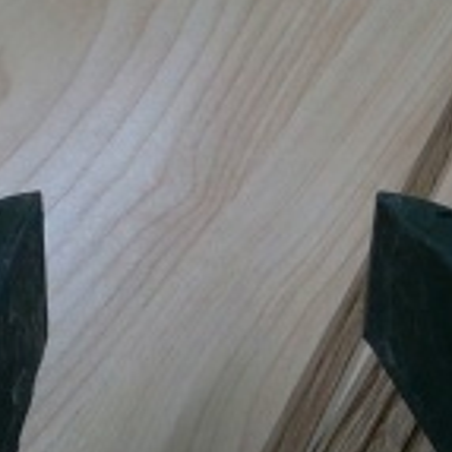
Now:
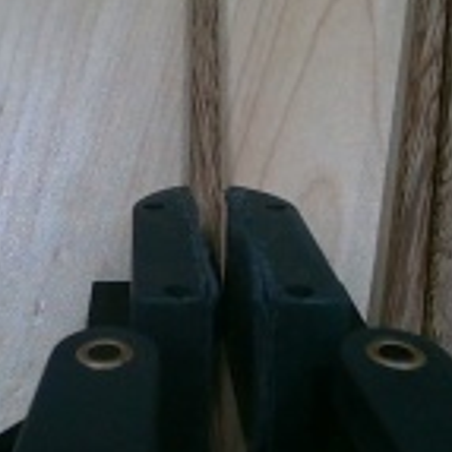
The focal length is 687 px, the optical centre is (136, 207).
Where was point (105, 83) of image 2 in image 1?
[348, 64]
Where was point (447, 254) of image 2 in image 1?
out of view
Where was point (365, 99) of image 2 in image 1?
out of view
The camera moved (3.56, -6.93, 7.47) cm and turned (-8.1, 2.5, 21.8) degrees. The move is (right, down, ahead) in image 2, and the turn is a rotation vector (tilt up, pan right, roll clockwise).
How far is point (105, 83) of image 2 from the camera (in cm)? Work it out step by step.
In image 1: (348, 64)
Lens distortion: small
Corrected for the turn = (348, 64) rotated by (8.1, -2.5, -21.8) degrees = (236, -104)
Disparity in y = -104 − 83 = -187 px
Pixels from centre = -104 − 207 = -311 px
Depth = (focal length × move down − pixels from centre × move ahead) ÷ disparity = (687 × (-6.93) − (-311) × 7.47) ÷ (-187) = (-4760.91 − (-2323.17)) ÷ (-187) = -2437.74 ÷ (-187) = 13.0 cm
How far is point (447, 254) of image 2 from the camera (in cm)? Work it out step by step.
In image 1: out of view, so can't triangulate
Estimated depth ≈ 10.8 cm
